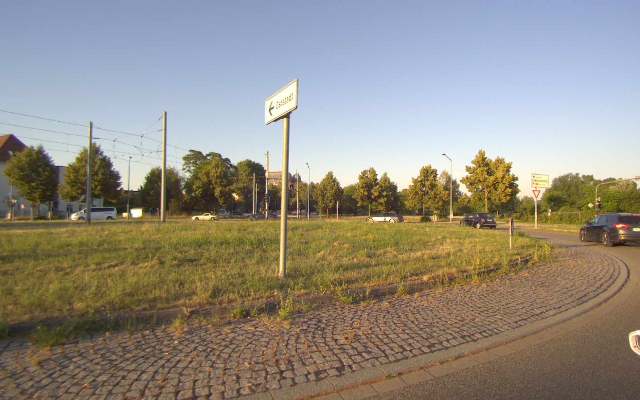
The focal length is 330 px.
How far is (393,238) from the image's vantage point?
11.7 metres

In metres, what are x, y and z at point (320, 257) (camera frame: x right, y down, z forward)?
(0.00, 1.27, 7.76)

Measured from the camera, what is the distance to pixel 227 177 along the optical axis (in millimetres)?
63943

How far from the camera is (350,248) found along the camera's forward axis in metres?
8.90

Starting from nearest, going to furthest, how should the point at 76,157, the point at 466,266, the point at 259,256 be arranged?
the point at 466,266, the point at 259,256, the point at 76,157

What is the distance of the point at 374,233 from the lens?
39.8 feet

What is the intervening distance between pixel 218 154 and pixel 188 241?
64.1m

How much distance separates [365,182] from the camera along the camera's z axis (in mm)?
60371

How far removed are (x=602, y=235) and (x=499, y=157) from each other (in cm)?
3659

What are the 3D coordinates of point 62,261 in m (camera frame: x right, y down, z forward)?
(-4.74, 1.09, 6.17)

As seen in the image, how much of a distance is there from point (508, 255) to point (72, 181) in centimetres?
6184

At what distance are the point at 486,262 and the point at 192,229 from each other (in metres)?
10.6

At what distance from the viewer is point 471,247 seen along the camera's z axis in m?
9.83

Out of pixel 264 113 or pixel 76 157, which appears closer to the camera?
pixel 264 113

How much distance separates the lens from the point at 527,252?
9441 mm

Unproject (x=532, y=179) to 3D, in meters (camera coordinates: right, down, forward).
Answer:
(19.54, -1.78, 30.64)

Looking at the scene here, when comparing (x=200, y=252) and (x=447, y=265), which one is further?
(x=200, y=252)

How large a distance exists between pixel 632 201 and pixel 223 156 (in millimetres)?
71418

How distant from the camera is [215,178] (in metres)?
66.2

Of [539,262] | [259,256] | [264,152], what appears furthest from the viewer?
[264,152]

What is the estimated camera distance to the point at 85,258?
662 cm

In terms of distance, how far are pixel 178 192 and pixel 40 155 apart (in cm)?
2379

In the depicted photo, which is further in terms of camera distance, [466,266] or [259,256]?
[259,256]
